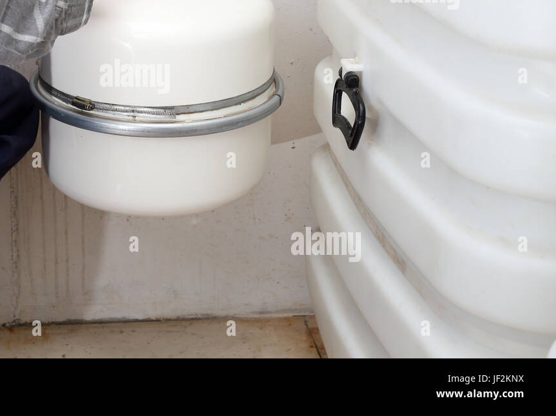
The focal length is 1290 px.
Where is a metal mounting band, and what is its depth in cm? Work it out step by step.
Pixel: (163, 125)
Edge pixels: (45, 112), (280, 105)
Apparent size = sqrt((280 - 45)^2 + (112 - 105)^2) = 235 px
Actual size ≈ 35.0 cm
Depth = focal length * actual size / apparent size = 1290 * 35.0 / 235 = 192.1 cm
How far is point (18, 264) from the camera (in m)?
2.503
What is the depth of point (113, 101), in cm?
190.8
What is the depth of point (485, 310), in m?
1.620
